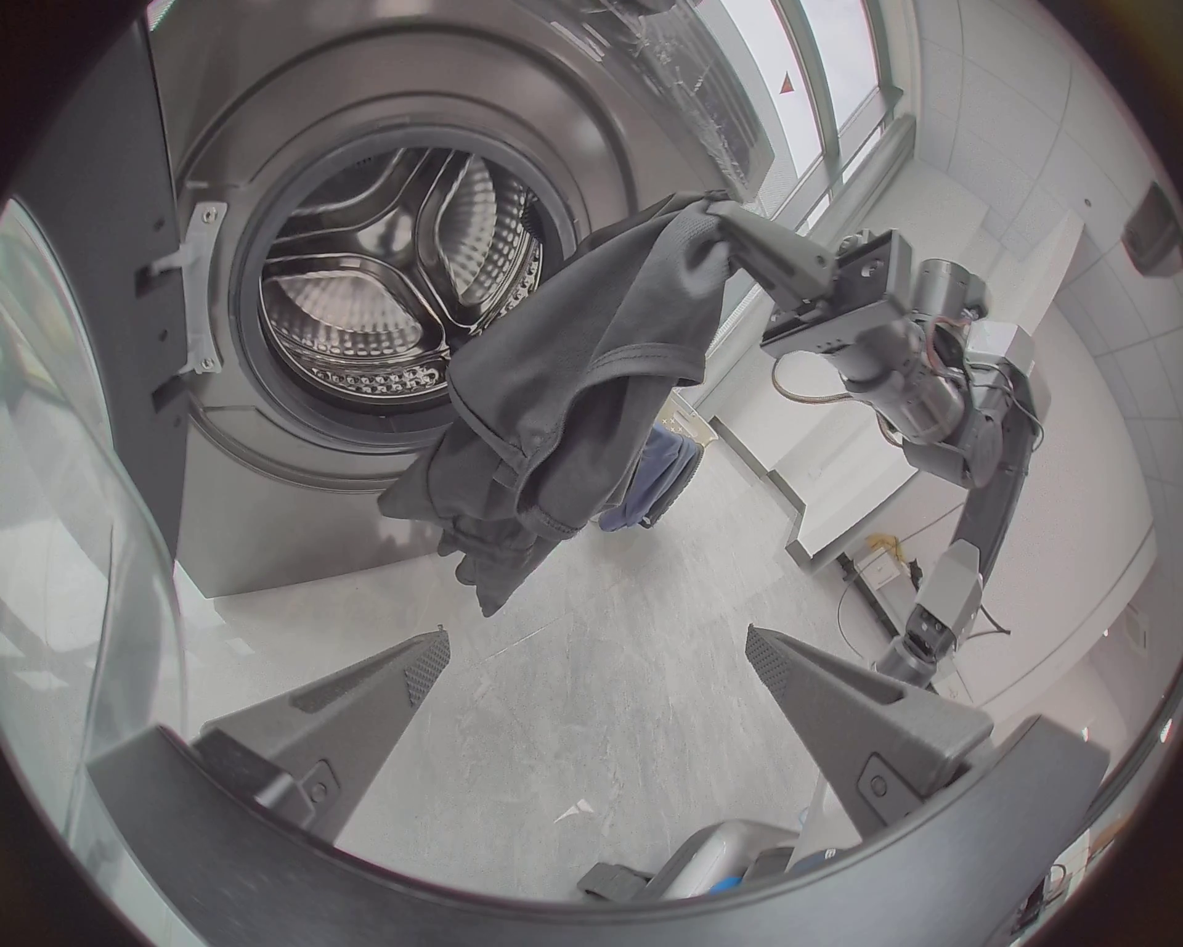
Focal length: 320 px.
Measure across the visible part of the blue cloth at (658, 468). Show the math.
True size ≈ 27.0 cm
Edge pixels: (624, 527), (678, 435)
Size in the image = √((678 − 624)² + (527 − 435)²) = 107 px
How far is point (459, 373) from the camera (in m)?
0.158
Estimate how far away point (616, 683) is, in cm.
60.7
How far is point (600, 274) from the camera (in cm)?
13.8
